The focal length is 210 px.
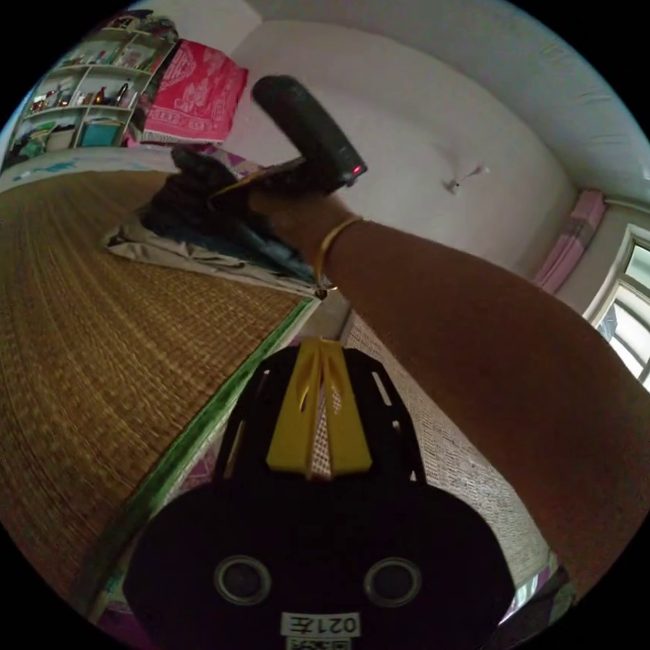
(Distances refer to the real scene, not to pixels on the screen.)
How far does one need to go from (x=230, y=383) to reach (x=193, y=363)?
49 millimetres

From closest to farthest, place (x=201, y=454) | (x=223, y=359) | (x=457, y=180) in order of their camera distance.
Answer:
(x=201, y=454), (x=223, y=359), (x=457, y=180)

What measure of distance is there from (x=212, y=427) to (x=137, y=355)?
0.376 ft

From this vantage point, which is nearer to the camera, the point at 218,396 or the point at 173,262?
the point at 218,396

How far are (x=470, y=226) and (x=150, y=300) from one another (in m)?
2.327

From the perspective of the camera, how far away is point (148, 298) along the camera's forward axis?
0.761ft

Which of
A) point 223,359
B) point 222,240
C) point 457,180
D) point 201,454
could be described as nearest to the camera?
point 201,454

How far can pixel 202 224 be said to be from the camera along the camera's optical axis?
0.325 meters

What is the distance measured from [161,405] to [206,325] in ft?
0.425

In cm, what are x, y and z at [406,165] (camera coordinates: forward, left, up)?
(154.2, -73.0, 146.1)

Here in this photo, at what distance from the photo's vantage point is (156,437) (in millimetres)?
136

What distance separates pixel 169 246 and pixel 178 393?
25.0 cm

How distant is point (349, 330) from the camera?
0.482 metres

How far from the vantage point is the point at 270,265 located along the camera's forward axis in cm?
41.2

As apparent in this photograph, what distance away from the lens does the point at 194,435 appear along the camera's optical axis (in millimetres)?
162

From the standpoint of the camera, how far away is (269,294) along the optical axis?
0.393m

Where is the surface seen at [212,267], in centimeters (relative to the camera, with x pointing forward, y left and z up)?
(33.9, 19.9, 10.4)

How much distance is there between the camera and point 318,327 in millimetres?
451

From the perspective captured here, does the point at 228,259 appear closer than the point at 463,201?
Yes

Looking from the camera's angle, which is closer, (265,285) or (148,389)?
(148,389)

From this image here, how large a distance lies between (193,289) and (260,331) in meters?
0.127

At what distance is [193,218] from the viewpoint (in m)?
0.315

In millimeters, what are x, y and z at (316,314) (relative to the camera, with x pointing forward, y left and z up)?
(484, 19, 24)
